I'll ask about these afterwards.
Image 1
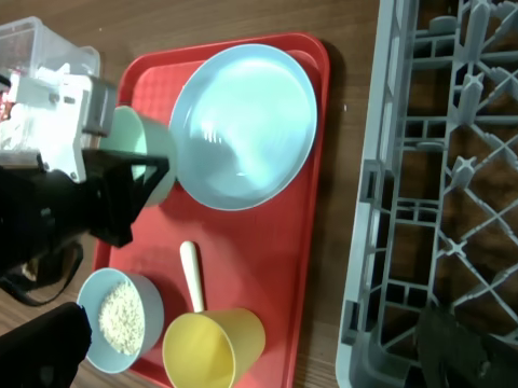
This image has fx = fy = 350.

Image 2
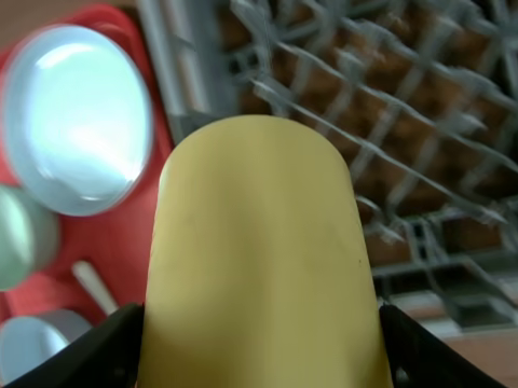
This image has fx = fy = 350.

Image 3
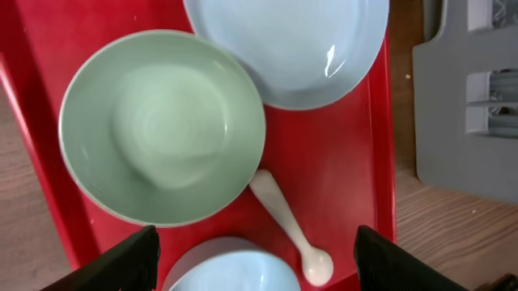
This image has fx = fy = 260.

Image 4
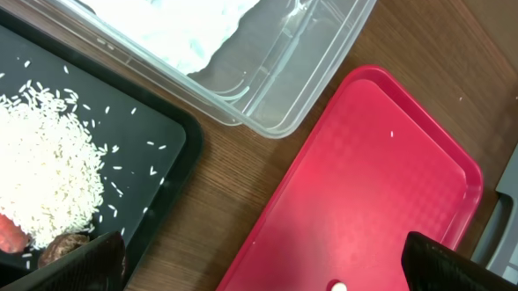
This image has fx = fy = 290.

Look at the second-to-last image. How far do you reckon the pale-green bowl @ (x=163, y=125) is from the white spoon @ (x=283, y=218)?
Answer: 13.5 centimetres
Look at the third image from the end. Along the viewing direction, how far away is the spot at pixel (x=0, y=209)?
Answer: 40.5 centimetres
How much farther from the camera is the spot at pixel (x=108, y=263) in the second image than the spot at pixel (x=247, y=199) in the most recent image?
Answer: 7.8 centimetres
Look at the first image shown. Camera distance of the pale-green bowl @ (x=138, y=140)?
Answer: 34.5 centimetres
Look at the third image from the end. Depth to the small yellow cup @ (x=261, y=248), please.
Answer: 7.9 centimetres
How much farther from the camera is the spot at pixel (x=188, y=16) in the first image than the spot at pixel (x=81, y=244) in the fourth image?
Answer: 22.5 centimetres
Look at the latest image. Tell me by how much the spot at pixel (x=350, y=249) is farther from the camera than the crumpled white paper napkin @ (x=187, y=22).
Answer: 11.2 centimetres
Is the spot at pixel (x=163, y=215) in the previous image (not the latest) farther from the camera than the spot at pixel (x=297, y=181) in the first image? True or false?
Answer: False
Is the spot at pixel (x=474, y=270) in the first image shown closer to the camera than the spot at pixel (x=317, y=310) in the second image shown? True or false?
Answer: False
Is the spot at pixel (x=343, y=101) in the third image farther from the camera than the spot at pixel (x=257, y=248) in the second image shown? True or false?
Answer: True
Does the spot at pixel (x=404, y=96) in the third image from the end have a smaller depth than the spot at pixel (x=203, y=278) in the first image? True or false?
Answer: True
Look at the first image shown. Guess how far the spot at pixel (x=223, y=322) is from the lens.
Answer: 30.5 centimetres
